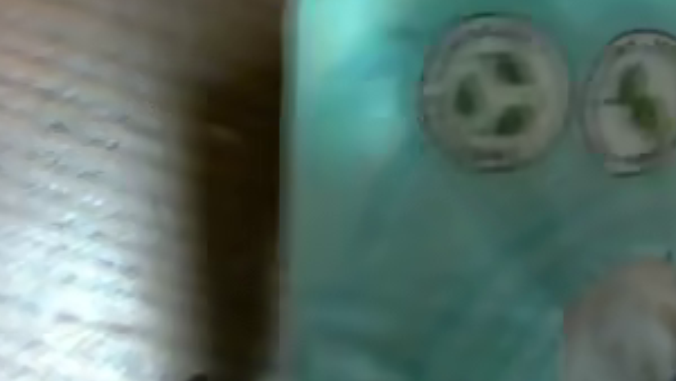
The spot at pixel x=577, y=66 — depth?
0.080 m
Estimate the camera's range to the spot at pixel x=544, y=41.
0.079 m
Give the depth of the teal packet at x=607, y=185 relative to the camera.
0.083 m
